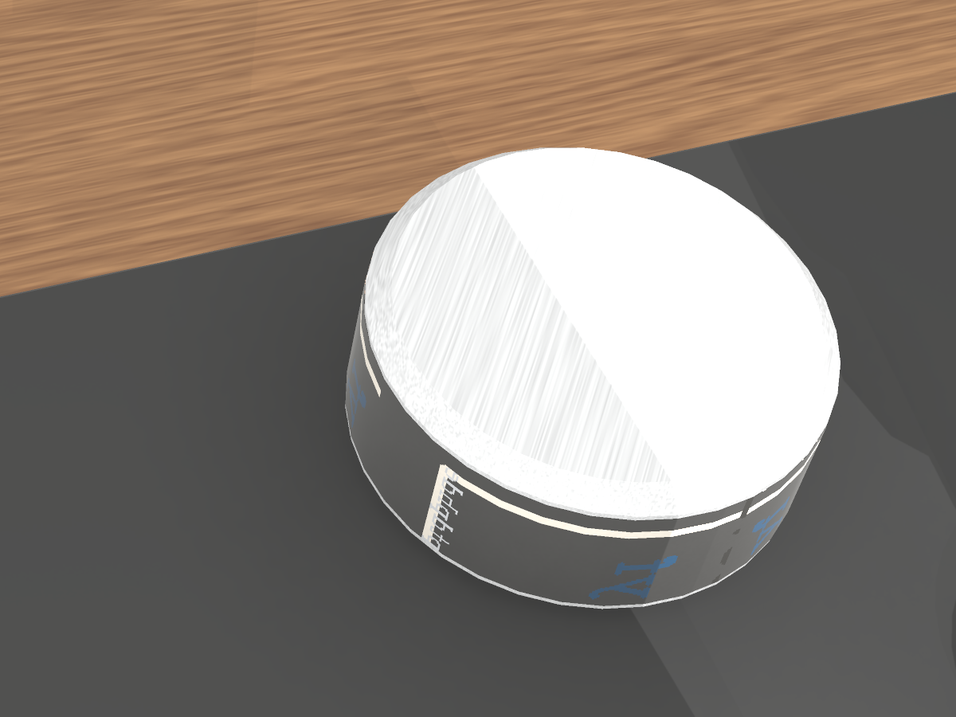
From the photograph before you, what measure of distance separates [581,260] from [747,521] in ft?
0.180

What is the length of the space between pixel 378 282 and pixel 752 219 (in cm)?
7.2

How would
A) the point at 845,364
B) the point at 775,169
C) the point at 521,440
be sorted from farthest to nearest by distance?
1. the point at 775,169
2. the point at 845,364
3. the point at 521,440

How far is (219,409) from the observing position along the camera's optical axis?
0.425 metres

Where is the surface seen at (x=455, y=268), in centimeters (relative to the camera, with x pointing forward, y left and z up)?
(40.9, 0.4, 1.6)

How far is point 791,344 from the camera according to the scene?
1.347 ft

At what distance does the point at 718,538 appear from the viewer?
39.9 centimetres

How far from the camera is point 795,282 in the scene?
42.1cm

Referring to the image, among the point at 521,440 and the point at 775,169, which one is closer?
the point at 521,440

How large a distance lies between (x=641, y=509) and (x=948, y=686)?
7.0 centimetres

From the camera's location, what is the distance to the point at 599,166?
43.1 centimetres

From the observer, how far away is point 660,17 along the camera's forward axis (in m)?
1.894

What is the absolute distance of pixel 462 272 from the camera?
0.408m

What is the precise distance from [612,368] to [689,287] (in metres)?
0.025

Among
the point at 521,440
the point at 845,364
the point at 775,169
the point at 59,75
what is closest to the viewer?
the point at 521,440

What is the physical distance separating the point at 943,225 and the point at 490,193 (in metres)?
0.115

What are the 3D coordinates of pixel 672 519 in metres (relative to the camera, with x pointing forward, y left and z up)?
(0.388, -0.032, -0.026)

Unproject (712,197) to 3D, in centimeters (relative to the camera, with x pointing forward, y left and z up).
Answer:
(43.1, -4.3, 3.0)

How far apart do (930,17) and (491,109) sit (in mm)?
410

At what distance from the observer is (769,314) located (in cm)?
41.5

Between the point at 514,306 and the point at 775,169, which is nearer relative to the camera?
the point at 514,306

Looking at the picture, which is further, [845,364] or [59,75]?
[59,75]

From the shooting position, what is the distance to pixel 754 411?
399 millimetres
